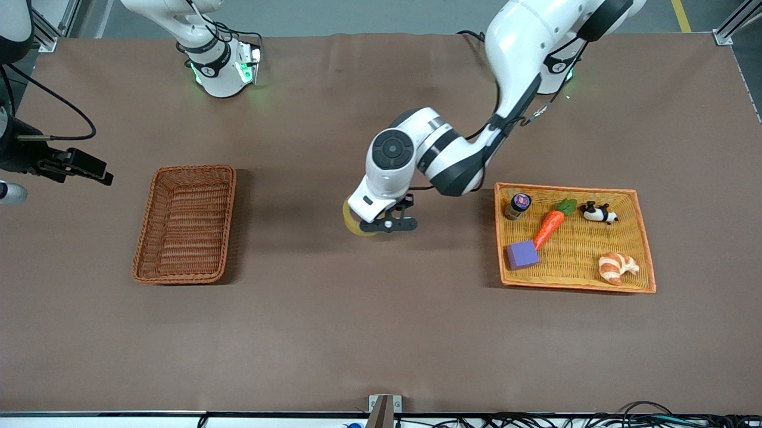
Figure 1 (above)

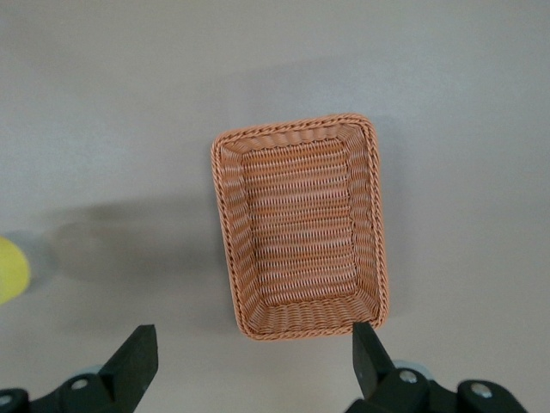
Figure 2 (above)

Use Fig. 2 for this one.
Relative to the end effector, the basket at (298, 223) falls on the right.
